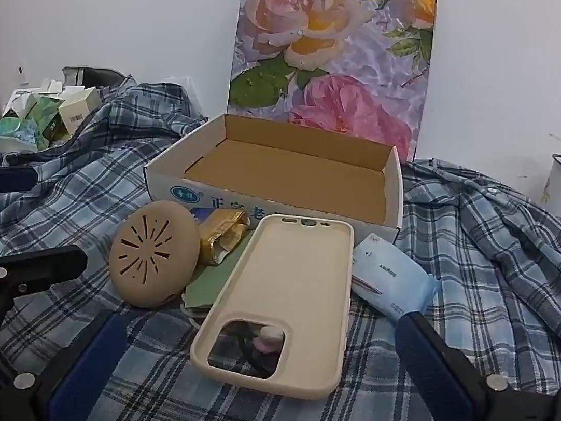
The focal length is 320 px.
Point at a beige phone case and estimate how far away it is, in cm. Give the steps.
Pixel: (290, 280)
Edge pixels: (220, 293), (348, 314)
Span in the image = √((348 − 220)² + (314 − 293)²) = 130 px
Real span ≈ 7.2 cm
Distance = focal length × real span / span in the image = 320 × 7.2 / 130 = 17.7 cm
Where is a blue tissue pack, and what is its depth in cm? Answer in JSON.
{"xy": [388, 277], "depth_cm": 19.3}
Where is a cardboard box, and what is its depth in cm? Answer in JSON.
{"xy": [264, 167], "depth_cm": 37.9}
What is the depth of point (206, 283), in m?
0.20
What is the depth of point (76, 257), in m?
0.13
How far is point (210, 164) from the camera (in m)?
0.38
